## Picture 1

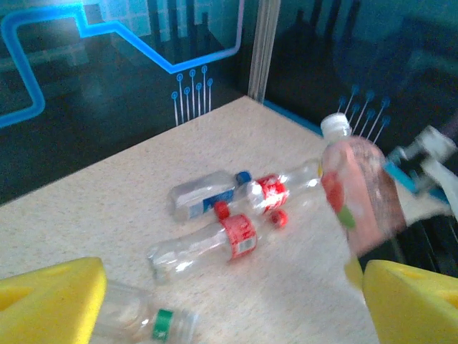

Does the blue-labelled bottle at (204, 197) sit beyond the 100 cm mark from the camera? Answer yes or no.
no
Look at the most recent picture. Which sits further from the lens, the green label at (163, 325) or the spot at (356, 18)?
the spot at (356, 18)
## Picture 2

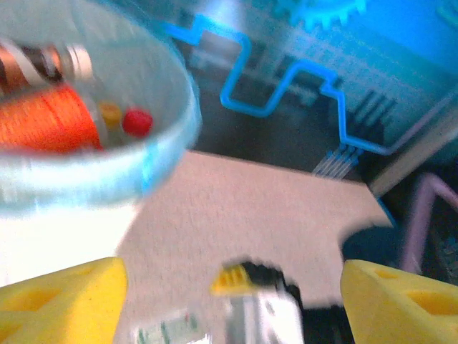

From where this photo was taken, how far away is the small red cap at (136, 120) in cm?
I'd say 28.6 cm.
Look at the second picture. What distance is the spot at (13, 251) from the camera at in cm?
Estimated at 18.8 cm.
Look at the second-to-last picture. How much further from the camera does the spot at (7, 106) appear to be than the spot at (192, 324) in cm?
Roughly 8.7 cm farther from the camera.
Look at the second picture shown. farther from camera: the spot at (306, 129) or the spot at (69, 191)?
Looks like the spot at (306, 129).
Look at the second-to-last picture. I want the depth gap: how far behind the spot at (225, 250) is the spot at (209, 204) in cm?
It's 7.3 cm deeper.
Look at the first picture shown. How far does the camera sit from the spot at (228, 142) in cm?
I'd estimate 67.1 cm.
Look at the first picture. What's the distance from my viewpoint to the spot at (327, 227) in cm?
Somewhere near 50.9 cm.
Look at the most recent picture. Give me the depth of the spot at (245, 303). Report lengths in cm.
It's about 20.8 cm away.
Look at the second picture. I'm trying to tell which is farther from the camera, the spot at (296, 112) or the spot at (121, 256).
The spot at (296, 112) is further.
